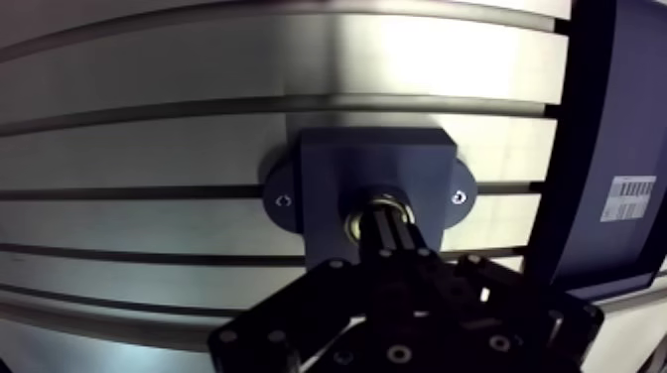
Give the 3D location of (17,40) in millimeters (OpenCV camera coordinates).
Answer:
(-180, -90, 161)

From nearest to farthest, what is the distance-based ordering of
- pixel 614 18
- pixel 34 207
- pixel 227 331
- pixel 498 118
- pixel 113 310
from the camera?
pixel 227 331, pixel 614 18, pixel 498 118, pixel 34 207, pixel 113 310

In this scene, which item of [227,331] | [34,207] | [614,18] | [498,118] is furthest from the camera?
[34,207]

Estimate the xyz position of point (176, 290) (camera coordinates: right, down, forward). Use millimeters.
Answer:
(-101, 71, 250)

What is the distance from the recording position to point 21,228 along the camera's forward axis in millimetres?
227

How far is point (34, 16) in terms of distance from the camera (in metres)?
0.156

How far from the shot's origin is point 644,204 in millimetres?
210

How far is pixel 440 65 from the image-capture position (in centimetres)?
17.7

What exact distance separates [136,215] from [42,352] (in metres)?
0.232

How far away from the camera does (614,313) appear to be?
0.263 meters

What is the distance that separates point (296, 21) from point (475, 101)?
10.5 cm

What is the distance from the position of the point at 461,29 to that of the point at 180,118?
0.498ft

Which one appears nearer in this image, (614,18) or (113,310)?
(614,18)

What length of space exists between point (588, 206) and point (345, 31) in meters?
0.194

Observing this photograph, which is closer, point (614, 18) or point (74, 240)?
point (614, 18)

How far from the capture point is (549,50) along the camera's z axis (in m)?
0.170

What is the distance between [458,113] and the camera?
19.1 centimetres

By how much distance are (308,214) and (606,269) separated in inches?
9.75

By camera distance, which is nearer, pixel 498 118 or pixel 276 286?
pixel 498 118

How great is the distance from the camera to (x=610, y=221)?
0.216m

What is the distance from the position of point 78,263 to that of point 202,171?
0.452 feet

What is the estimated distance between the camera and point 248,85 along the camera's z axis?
7.20 inches

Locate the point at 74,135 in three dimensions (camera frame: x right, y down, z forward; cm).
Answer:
(-14.7, -3.3, 19.3)
